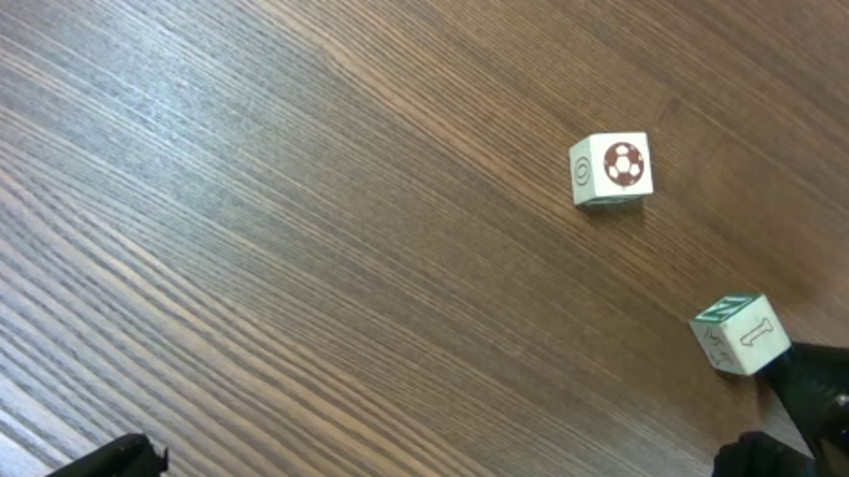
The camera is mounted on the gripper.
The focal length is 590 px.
<question>A person stands in front of the camera, facing it. Which of their hands, right or left, is nearer to the small green-printed cube at pixel <740, 332>?</question>
<answer>Left.</answer>
<question>After mirroring the image left-to-right, would the small green-printed cube at pixel <740, 332> sit to the right or left of the soccer-ball cube at pixel <612, 171>?</question>
<answer>Left.</answer>
<question>Which of the small green-printed cube at pixel <740, 332> or the soccer-ball cube at pixel <612, 171> leaves more empty space between itself and the top of the image?</question>
<answer>The small green-printed cube.</answer>
